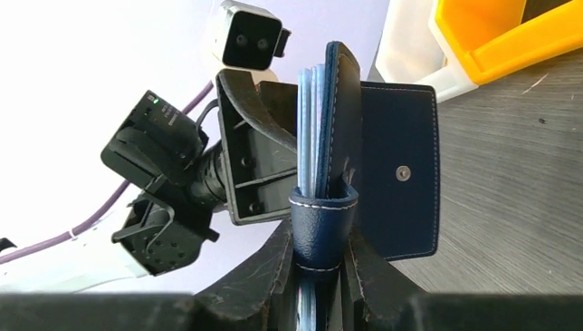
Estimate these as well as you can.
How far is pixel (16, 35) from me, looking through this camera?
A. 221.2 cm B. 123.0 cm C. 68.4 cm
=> C. 68.4 cm
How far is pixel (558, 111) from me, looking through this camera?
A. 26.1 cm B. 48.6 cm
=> A. 26.1 cm
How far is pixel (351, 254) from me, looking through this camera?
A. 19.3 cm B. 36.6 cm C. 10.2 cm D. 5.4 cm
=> C. 10.2 cm
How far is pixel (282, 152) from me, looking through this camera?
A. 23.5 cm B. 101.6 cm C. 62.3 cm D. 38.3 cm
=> A. 23.5 cm
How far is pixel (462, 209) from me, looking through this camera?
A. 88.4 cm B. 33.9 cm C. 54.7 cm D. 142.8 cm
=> B. 33.9 cm
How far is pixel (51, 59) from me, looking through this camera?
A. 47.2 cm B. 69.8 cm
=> B. 69.8 cm
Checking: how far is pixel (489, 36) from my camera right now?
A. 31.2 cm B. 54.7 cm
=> A. 31.2 cm
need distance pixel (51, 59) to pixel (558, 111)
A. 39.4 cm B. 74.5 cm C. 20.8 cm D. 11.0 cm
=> B. 74.5 cm
